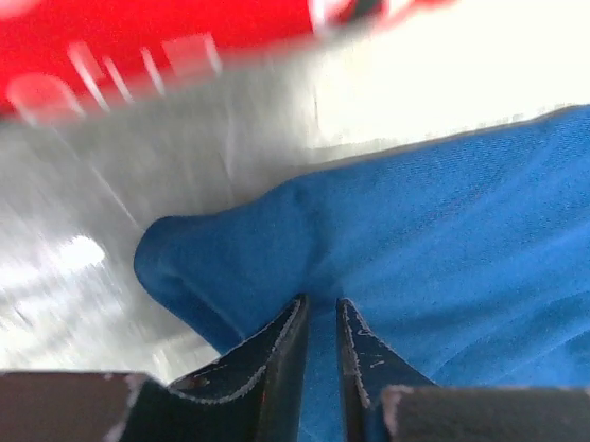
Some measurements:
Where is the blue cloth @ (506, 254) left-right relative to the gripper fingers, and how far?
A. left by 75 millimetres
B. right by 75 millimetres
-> B. right by 75 millimetres
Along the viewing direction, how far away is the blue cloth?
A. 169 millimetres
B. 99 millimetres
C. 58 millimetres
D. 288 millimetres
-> A. 169 millimetres
